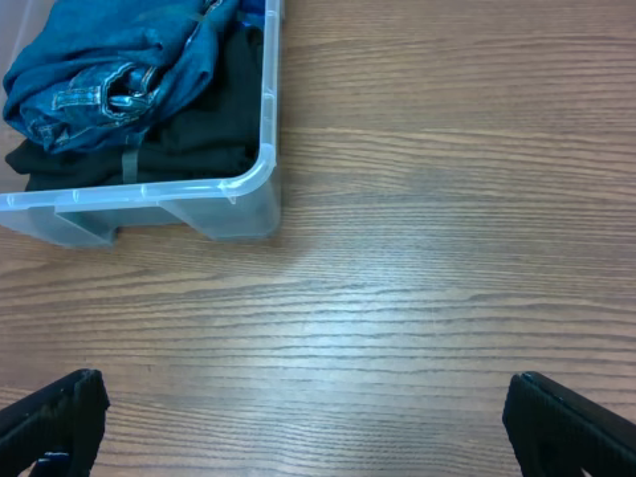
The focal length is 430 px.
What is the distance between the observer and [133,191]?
0.988 feet

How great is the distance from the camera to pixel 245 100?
345 millimetres

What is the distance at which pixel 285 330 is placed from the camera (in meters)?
0.379

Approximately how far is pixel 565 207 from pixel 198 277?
34.4cm

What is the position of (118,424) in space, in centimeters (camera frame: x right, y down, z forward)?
(-17.2, 16.0, 36.3)

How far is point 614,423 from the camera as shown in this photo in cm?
6.9

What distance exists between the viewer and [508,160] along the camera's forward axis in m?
0.415

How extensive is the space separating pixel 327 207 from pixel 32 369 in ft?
1.033

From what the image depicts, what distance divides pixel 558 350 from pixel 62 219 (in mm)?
416

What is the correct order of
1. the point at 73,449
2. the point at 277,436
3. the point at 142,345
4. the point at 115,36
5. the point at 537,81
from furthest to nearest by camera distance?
the point at 537,81 → the point at 142,345 → the point at 277,436 → the point at 115,36 → the point at 73,449

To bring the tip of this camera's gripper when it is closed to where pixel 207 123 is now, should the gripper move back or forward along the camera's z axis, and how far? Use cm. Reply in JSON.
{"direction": "forward", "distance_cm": 24.3}

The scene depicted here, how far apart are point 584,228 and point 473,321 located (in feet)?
0.435

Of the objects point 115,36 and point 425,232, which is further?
point 425,232

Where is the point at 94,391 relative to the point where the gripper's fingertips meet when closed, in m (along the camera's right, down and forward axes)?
(-0.045, -0.002, -0.004)

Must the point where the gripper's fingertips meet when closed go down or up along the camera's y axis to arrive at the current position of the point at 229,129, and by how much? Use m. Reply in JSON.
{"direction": "up", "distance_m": 0.119}

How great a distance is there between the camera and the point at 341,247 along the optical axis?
401 mm

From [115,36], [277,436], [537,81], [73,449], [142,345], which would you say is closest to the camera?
[73,449]

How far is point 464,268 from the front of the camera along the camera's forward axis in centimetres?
38.3

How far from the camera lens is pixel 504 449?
331 mm

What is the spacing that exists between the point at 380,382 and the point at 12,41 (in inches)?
18.27

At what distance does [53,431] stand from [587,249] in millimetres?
414

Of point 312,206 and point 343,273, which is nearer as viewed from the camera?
point 343,273

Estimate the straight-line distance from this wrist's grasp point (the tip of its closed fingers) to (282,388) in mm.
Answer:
283

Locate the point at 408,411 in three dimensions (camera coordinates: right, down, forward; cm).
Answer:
(7.3, 13.9, 34.6)

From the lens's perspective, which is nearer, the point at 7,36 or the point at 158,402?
the point at 158,402

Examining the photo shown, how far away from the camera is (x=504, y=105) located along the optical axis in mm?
437

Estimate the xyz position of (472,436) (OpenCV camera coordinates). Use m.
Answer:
(0.120, 0.154, 0.336)
